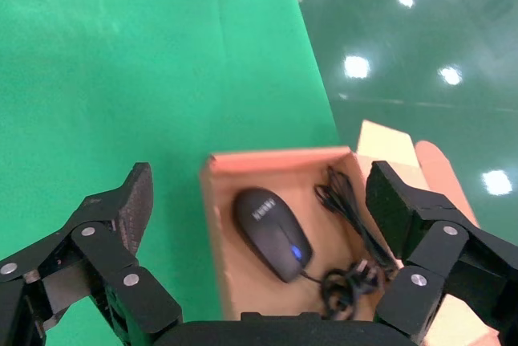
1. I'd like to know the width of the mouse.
5.3 cm
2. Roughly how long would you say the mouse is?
10.0 cm
